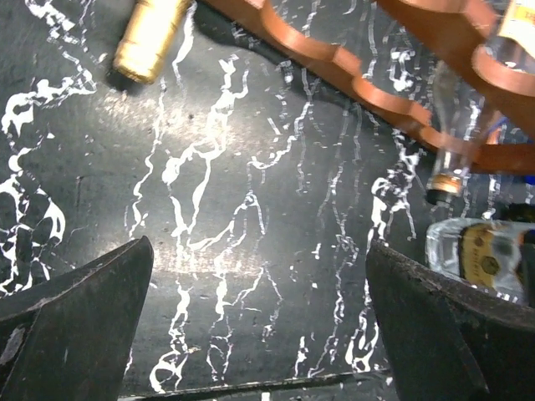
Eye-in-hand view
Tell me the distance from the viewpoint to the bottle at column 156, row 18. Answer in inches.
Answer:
8.7 in
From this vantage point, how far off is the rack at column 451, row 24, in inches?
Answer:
7.9 in
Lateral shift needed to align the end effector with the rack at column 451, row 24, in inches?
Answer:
4.3 in to the right
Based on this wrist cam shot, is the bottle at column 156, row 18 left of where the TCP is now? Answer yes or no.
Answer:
yes
